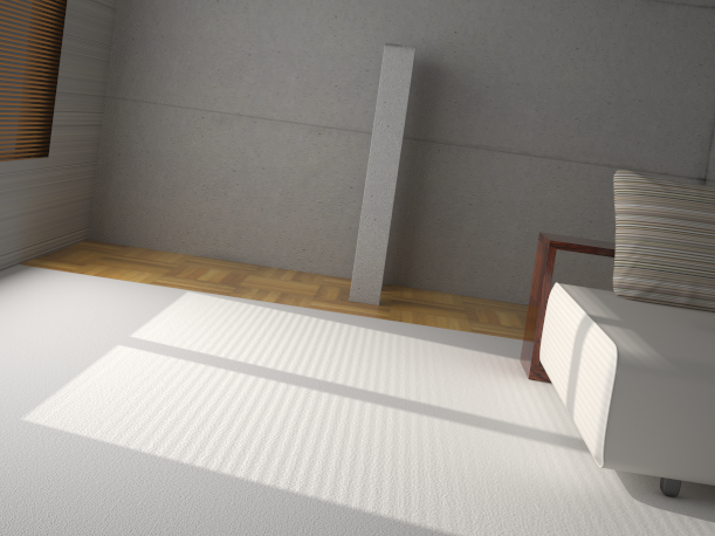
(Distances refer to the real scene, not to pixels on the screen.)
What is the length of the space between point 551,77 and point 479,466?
14.0 ft

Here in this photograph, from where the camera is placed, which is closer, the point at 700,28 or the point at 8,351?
the point at 8,351

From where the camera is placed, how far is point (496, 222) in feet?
25.0

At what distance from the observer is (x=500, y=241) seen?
7.63m

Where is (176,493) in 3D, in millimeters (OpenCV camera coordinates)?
(-548, 677, 3178)

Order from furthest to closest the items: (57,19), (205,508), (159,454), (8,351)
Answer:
(57,19) → (8,351) → (159,454) → (205,508)

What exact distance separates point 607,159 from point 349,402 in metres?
3.83

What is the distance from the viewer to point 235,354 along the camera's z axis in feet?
16.3

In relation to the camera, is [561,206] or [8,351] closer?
[8,351]

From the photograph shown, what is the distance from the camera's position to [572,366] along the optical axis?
4326 millimetres

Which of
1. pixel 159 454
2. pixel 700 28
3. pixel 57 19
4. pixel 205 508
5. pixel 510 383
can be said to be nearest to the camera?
pixel 205 508

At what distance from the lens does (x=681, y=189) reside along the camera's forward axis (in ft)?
16.7

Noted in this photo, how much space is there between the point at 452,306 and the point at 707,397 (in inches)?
140

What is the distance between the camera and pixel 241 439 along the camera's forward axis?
3.75 m

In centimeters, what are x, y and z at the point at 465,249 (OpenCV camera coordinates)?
(79, -14, 765)

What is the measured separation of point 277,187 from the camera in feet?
25.1

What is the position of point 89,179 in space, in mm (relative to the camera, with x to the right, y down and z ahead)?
(-1980, -652, 7573)

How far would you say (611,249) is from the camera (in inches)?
205

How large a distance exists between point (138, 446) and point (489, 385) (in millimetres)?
2071

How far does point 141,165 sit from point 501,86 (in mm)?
2736

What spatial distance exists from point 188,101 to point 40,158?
1.46m

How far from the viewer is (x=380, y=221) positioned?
22.0ft

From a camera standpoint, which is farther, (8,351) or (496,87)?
(496,87)
